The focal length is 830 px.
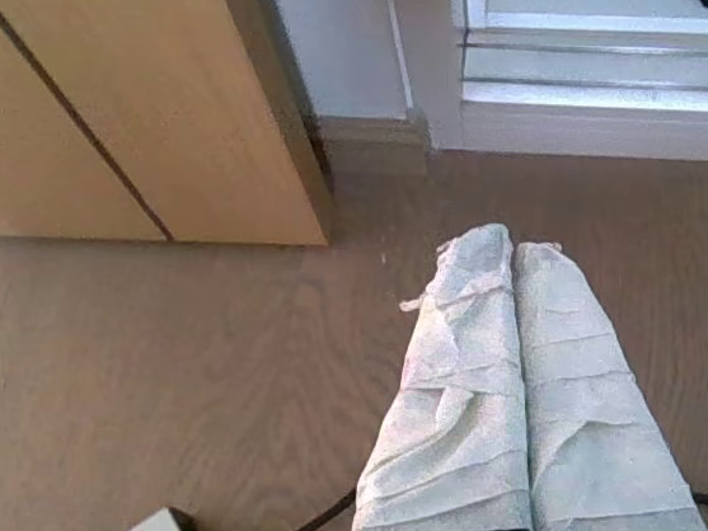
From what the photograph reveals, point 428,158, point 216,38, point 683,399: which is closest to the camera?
point 216,38

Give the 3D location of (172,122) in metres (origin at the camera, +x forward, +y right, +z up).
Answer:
(0.647, -0.136, 0.108)

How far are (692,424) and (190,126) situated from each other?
490 mm

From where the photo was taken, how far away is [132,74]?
1.952 feet

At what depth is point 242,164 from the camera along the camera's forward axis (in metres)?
0.691

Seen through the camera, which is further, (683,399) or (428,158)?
(428,158)

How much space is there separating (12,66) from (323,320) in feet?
1.131

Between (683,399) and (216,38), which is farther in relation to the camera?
(683,399)

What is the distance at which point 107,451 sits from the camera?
0.770 meters

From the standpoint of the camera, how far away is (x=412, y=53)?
73.4cm

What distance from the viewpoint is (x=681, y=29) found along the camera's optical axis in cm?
80.2

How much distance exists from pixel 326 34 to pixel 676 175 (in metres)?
0.379

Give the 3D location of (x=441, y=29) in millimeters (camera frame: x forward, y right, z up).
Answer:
(707, 77, 201)

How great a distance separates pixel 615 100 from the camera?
78.2cm

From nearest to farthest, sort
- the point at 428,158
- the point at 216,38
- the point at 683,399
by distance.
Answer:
the point at 216,38 < the point at 683,399 < the point at 428,158

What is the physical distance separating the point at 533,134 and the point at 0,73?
1.591 ft

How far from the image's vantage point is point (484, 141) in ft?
2.781

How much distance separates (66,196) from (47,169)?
1.77 inches

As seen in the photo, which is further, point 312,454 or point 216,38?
point 312,454

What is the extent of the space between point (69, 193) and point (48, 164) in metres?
0.049

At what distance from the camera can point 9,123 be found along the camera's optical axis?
0.670m

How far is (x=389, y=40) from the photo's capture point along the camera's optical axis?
0.713 meters

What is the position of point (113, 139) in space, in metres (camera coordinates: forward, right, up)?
(0.674, -0.187, 0.099)
